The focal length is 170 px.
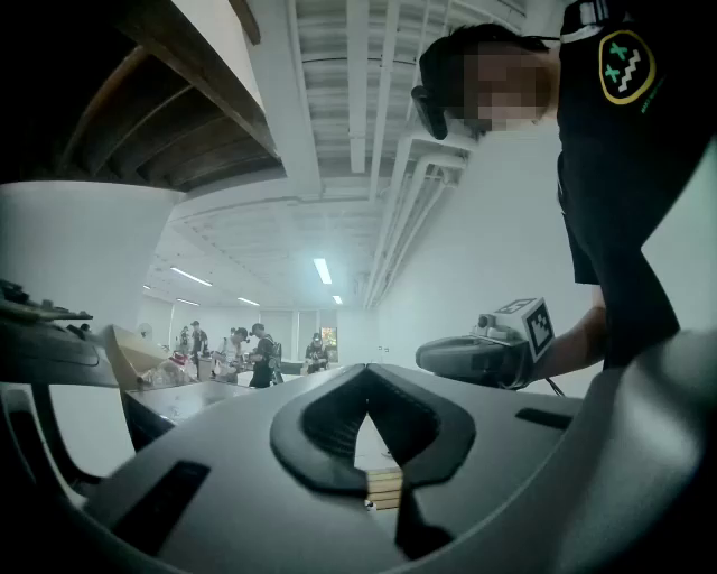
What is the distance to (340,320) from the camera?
511.2cm

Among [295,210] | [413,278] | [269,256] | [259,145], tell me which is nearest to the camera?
[259,145]

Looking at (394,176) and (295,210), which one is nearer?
(394,176)

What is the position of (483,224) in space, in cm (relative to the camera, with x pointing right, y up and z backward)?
(78.3, 37.5, -91.6)

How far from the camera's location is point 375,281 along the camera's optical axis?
345.1 cm

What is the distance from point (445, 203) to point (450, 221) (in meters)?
0.20

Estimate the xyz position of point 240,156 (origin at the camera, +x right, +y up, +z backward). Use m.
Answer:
(-0.913, 0.955, -0.925)

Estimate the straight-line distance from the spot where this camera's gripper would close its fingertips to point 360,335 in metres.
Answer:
5.16

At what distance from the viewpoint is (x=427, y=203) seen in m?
1.38

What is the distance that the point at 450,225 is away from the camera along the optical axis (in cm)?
132.5

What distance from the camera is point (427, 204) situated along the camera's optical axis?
1384 mm

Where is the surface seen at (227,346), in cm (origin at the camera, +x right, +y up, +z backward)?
(-200.4, -96.2, -205.3)

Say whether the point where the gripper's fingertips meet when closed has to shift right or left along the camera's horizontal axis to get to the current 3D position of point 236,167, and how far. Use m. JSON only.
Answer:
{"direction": "left", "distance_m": 1.119}

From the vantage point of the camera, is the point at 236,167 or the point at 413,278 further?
the point at 413,278

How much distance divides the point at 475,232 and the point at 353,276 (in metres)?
3.01

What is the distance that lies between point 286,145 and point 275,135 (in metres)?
0.10

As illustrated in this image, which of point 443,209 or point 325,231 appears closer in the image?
point 443,209

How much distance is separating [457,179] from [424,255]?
0.98 meters

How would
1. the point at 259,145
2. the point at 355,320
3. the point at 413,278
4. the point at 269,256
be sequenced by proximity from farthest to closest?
the point at 355,320 > the point at 269,256 > the point at 413,278 > the point at 259,145

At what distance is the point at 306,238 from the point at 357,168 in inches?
61.26

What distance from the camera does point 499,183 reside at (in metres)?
0.71

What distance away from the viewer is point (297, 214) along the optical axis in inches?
75.73

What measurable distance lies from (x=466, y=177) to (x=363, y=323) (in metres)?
4.64

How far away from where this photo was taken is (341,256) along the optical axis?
3.01 meters

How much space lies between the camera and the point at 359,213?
1983 mm

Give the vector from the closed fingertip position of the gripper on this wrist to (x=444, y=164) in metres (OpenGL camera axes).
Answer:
(0.578, 0.898, -0.871)

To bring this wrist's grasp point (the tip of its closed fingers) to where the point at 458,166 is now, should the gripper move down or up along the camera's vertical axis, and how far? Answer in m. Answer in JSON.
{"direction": "up", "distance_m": 0.900}
